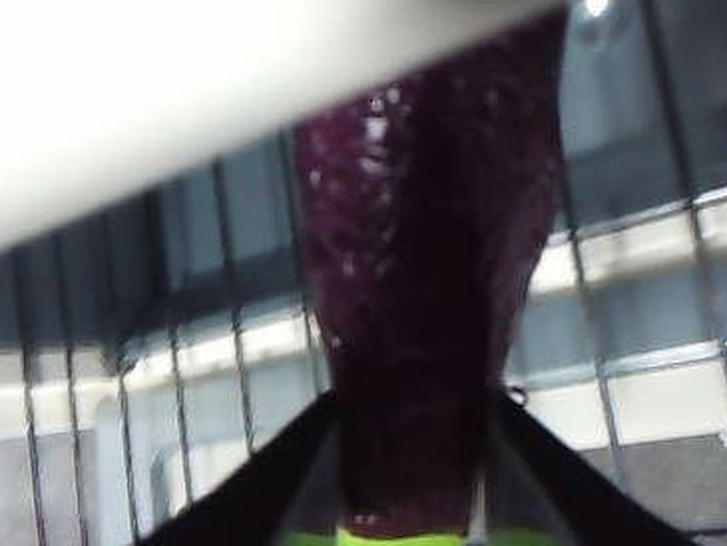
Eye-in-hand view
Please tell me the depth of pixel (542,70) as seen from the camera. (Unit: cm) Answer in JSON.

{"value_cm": 10.4}

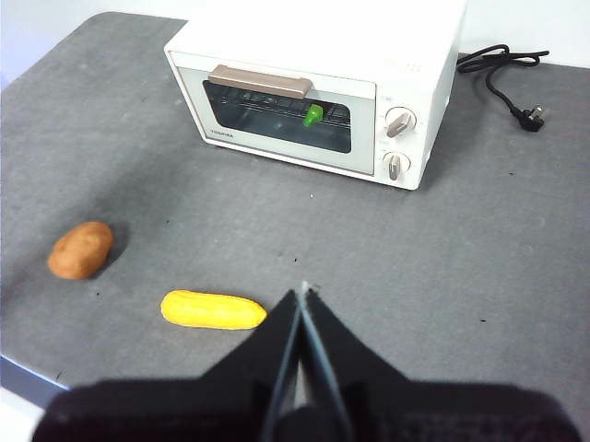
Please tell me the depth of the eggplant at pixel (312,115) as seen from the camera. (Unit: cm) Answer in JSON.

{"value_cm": 55.4}

